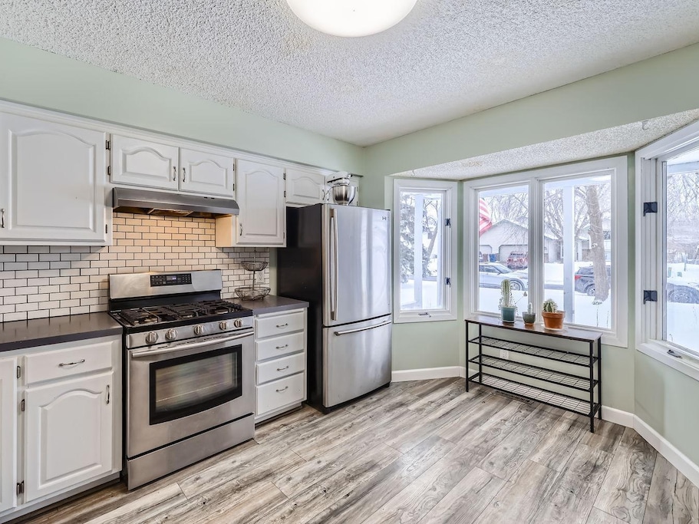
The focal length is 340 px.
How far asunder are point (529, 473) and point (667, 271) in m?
1.76

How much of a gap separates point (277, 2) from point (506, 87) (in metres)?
1.71

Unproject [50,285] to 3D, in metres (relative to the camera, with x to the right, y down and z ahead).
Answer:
(-1.99, 0.15, 2.24)

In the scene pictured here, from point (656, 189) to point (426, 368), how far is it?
2.56 m

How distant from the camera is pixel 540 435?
2574 mm

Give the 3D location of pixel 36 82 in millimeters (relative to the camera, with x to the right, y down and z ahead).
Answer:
(-1853, -1062, 1996)

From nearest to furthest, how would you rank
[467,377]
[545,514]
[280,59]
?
1. [545,514]
2. [280,59]
3. [467,377]

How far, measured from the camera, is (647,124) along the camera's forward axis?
2137 mm

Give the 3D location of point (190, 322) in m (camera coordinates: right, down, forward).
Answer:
(-1.04, 0.40, 2.21)

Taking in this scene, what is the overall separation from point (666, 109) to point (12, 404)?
12.9 feet

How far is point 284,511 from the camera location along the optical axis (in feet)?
5.99

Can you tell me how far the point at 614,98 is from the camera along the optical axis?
7.22 feet

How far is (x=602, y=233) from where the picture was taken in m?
2.89

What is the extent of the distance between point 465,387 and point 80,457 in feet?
10.3

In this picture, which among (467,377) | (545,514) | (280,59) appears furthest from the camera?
(467,377)

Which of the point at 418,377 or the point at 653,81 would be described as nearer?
the point at 653,81

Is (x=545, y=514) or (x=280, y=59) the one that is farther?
(x=280, y=59)

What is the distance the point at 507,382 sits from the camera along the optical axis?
3.44 metres

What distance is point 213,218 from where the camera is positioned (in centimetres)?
300

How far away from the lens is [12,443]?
5.57 ft

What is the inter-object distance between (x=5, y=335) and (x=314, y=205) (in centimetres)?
216

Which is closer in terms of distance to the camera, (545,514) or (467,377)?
(545,514)

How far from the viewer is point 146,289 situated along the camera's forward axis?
2.54 meters
